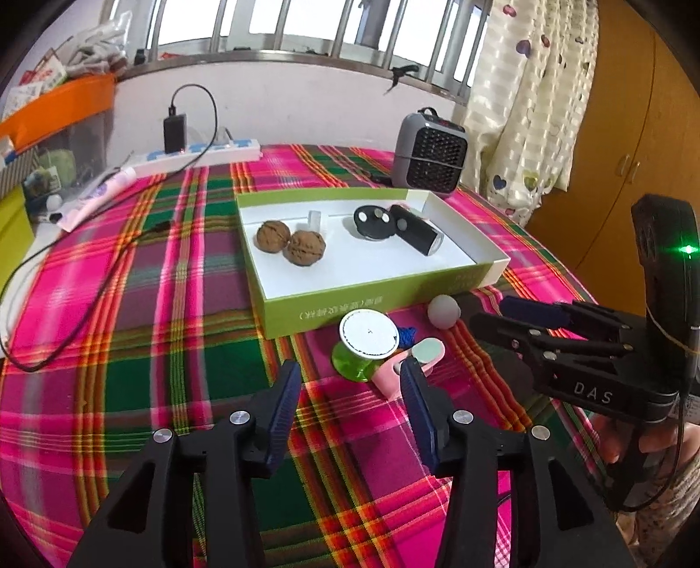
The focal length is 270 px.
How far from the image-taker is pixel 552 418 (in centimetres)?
14.9

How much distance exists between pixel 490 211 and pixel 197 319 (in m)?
0.502

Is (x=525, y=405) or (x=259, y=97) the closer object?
(x=525, y=405)

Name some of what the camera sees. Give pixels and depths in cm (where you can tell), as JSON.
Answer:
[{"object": "pink tube", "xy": [98, 199]}, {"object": "grey heater", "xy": [429, 151], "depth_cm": 34.7}, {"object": "black flashlight", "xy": [415, 228], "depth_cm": 27.1}, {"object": "grey knob", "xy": [443, 311], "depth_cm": 18.9}, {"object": "white-lidded green tub", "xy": [365, 345], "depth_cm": 13.9}, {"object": "curtain", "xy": [525, 99], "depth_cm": 52.6}]

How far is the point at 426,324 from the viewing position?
0.201 m

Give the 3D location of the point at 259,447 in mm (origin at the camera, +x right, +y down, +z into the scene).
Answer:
(-26, 47, 65)

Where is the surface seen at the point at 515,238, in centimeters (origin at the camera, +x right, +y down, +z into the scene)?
(27.6, -7.8, 38.5)

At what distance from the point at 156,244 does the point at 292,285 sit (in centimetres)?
14.9

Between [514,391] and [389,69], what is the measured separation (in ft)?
2.377

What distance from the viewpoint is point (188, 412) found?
11.7 cm

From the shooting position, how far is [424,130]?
0.326 metres

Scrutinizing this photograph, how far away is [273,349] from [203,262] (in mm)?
106

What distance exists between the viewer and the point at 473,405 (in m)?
0.153

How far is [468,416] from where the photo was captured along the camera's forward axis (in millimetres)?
72

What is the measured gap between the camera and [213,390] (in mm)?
131

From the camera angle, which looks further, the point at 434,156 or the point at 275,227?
the point at 434,156

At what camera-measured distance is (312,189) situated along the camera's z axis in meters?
0.261

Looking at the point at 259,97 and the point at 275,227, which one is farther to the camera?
the point at 259,97
